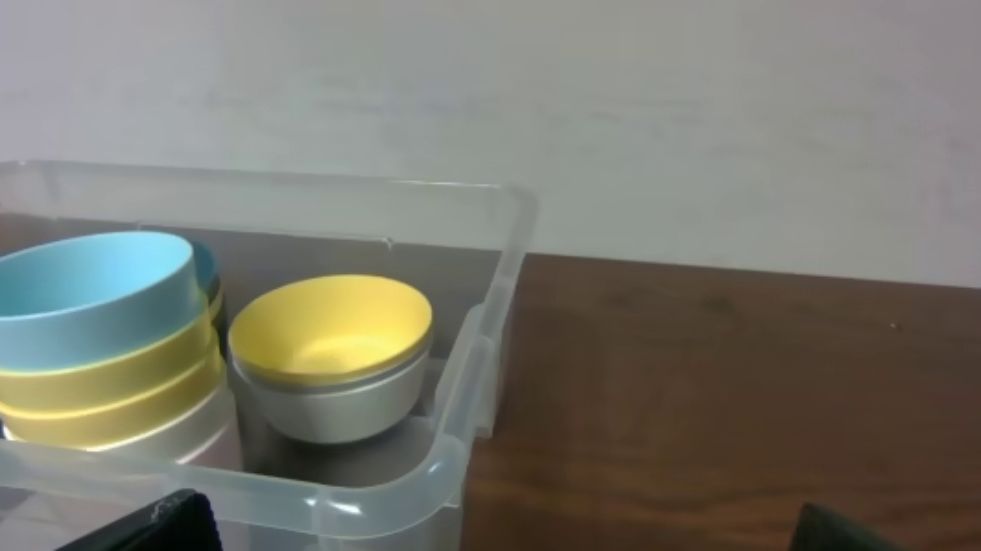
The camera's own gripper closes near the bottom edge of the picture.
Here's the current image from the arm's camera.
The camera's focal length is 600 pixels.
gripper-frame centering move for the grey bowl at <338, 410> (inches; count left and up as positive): +3.3, -4.0
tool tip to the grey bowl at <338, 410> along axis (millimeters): 200
